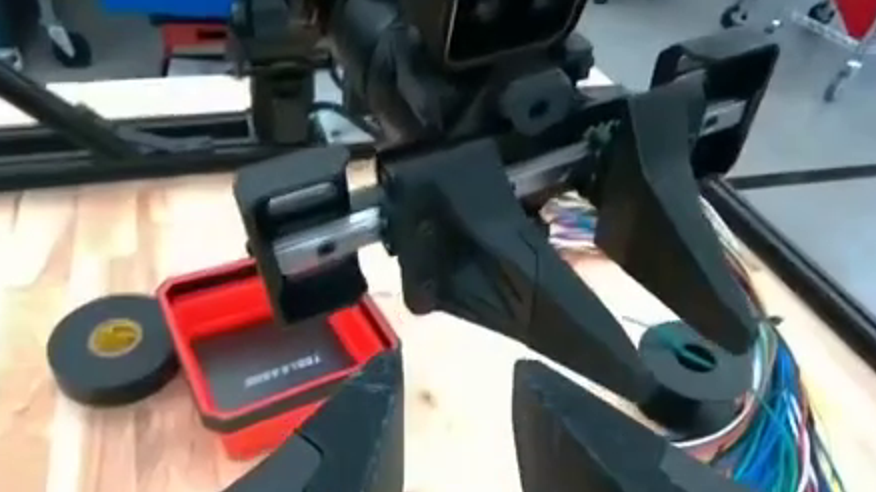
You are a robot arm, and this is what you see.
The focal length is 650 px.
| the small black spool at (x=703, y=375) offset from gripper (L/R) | 17.1 cm to the right |
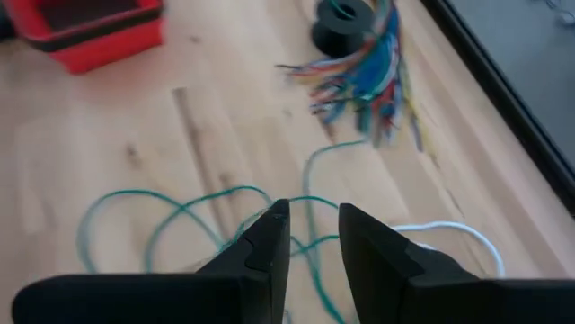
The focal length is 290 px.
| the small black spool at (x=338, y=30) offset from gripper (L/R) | 4.2 cm to the right |
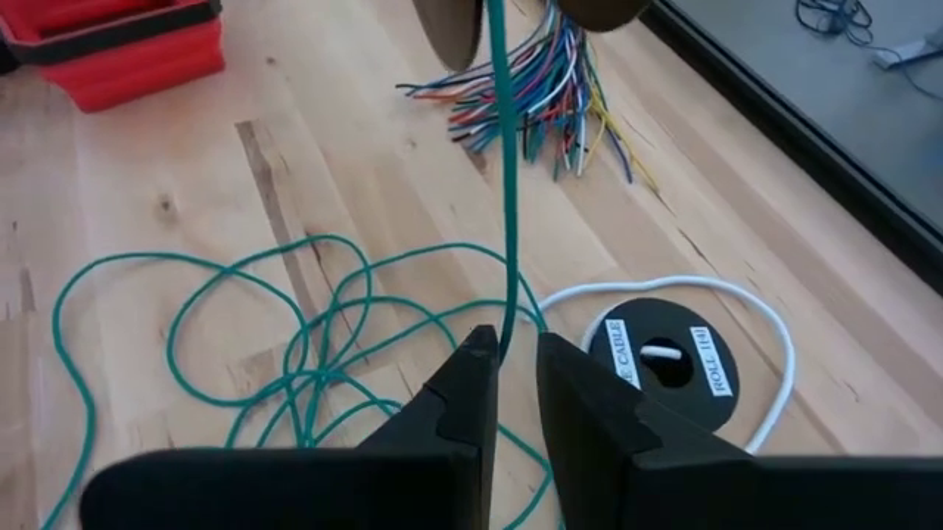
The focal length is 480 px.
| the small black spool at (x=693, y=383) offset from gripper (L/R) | 8.7 cm to the right |
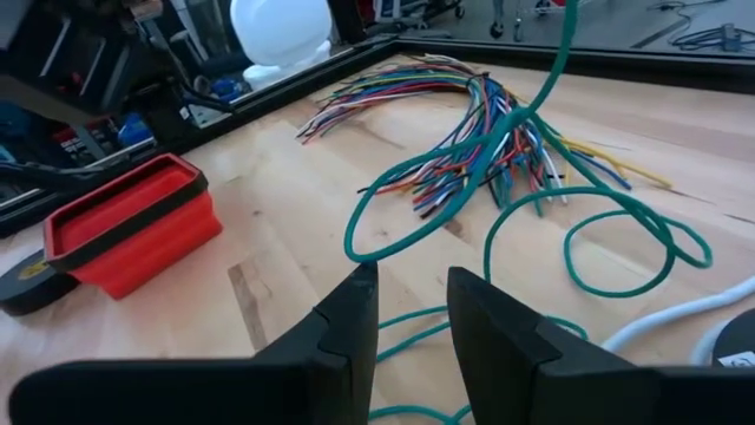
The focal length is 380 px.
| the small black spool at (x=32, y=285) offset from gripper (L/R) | 28.8 cm to the left |
